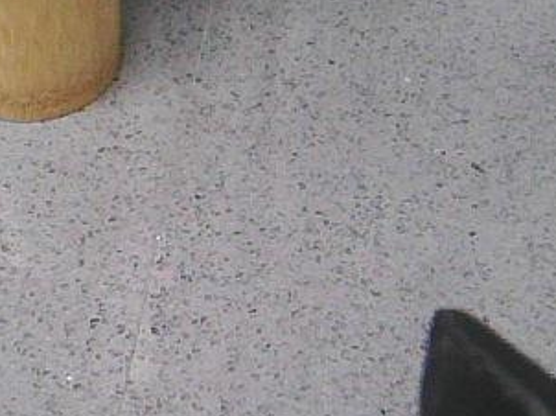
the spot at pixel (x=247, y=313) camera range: 0.34 m.
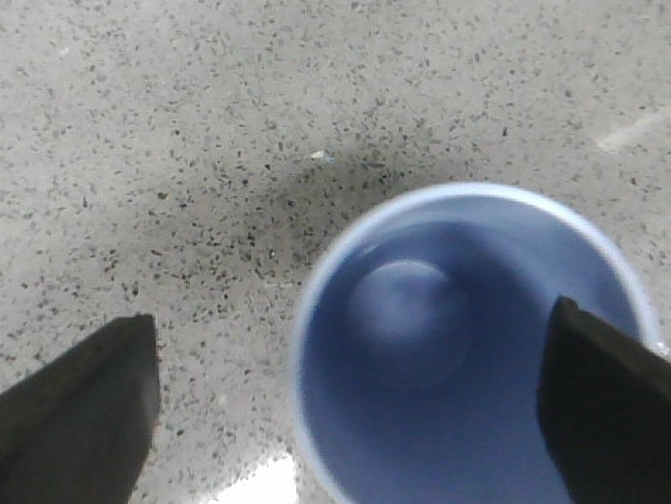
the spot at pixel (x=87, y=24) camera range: 0.24 m.
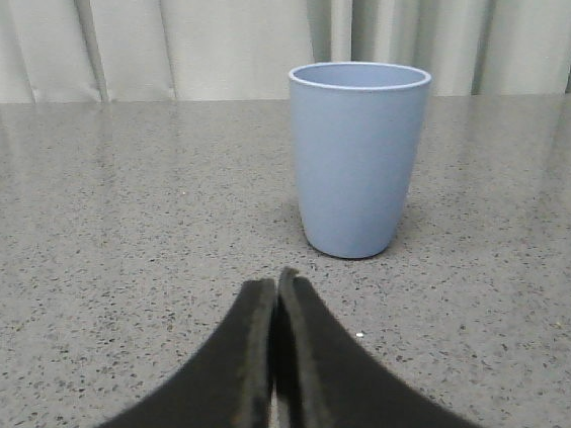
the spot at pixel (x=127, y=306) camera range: 0.26 m.
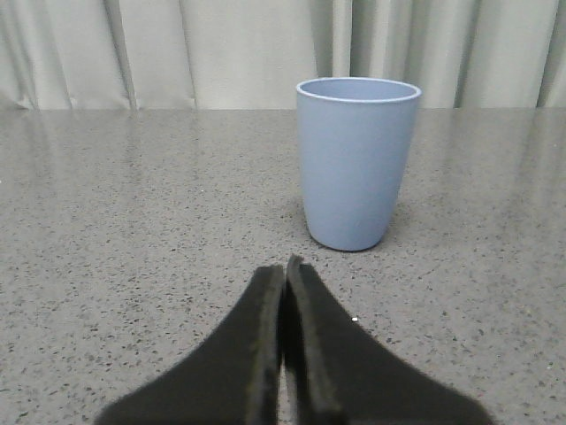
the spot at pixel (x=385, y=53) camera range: 0.67 m.
